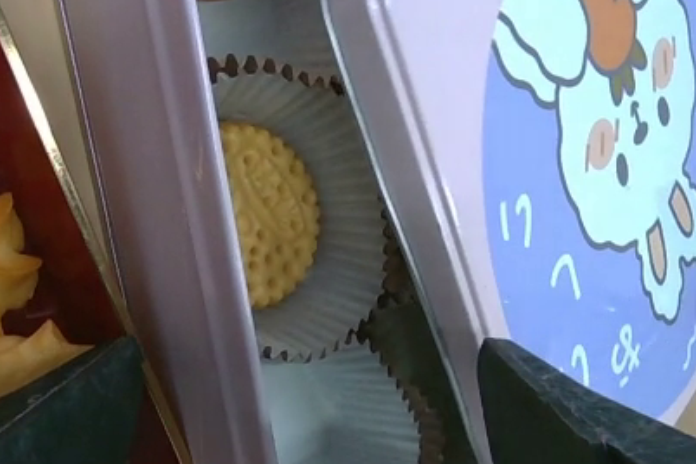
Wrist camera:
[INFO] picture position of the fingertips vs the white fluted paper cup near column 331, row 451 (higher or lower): Higher.
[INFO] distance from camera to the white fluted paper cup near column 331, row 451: 20.7 centimeters.
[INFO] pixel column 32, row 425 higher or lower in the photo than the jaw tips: Lower.
